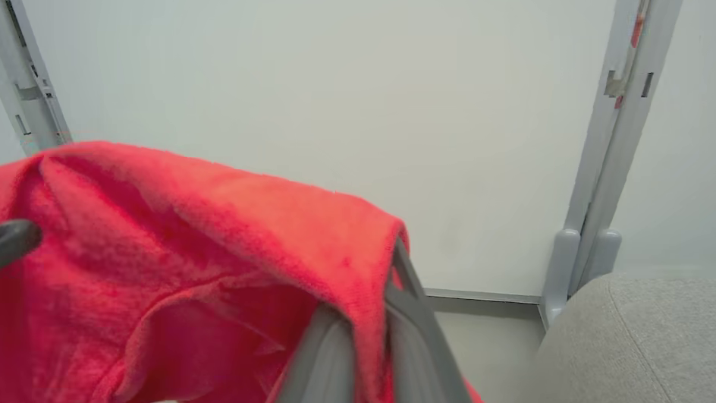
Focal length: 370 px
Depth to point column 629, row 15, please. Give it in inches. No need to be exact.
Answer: ~20 inches
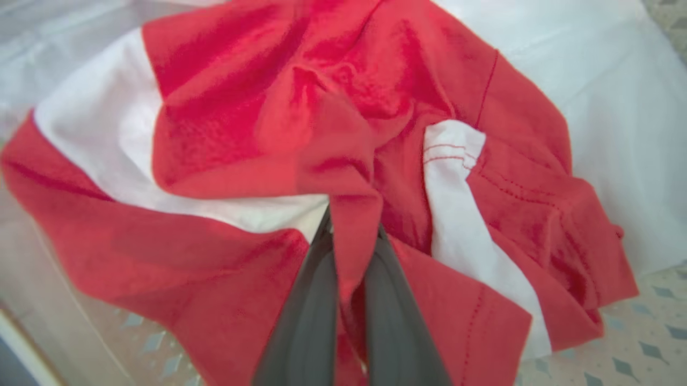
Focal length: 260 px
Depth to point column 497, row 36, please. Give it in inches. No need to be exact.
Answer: ~5 inches
